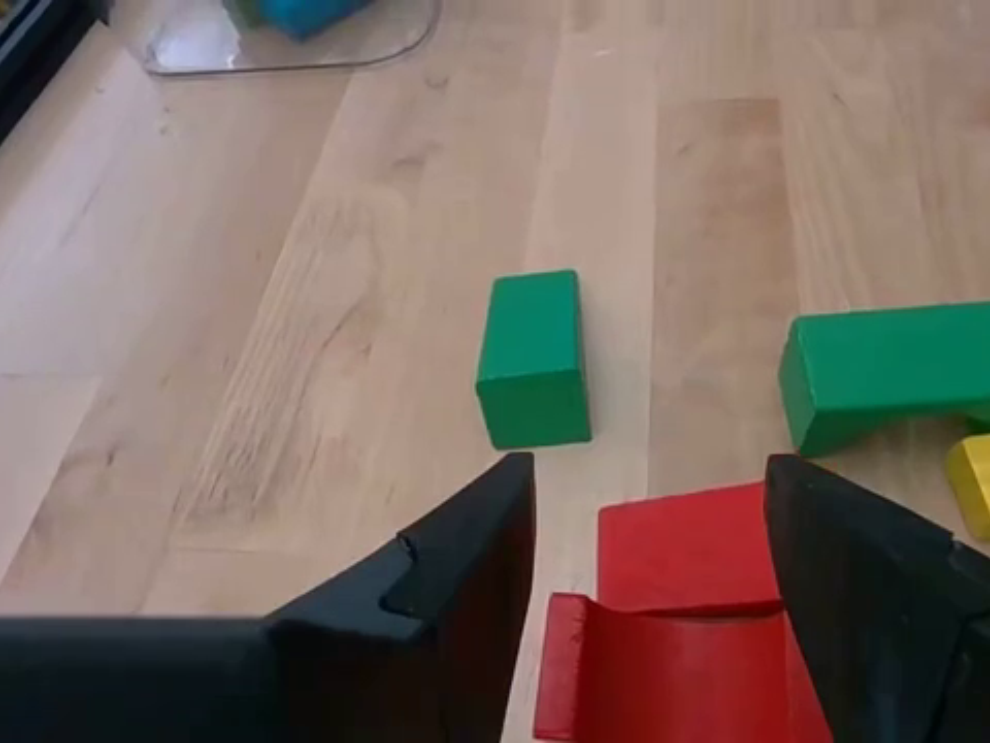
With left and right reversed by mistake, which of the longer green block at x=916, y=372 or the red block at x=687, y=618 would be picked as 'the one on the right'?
the red block
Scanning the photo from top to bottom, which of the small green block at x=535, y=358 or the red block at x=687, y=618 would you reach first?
the small green block
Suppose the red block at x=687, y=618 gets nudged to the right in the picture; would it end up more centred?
no
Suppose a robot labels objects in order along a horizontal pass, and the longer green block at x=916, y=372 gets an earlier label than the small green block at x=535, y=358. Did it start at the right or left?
right
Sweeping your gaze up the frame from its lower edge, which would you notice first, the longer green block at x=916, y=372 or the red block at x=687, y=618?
the red block
